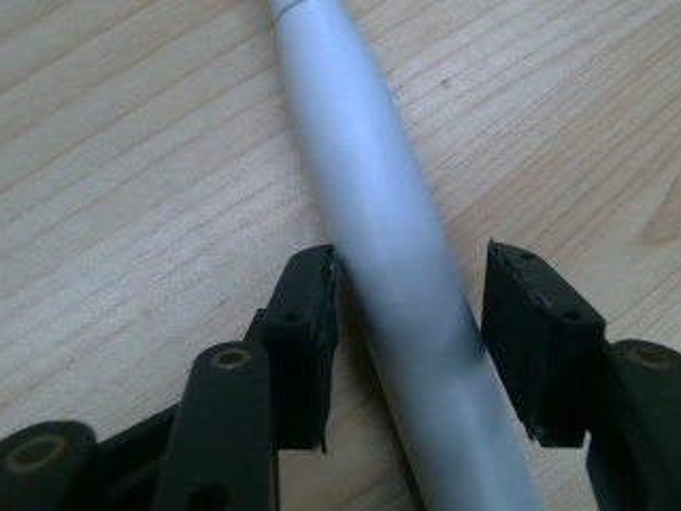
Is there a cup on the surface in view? No, there is no cup in view.
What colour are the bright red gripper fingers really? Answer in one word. Black
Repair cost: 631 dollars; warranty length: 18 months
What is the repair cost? The repair cost is 631 dollars.
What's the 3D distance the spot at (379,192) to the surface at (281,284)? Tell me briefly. Roughly 3.4cm in a straight line.
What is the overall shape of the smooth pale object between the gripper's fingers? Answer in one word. Cylindrical
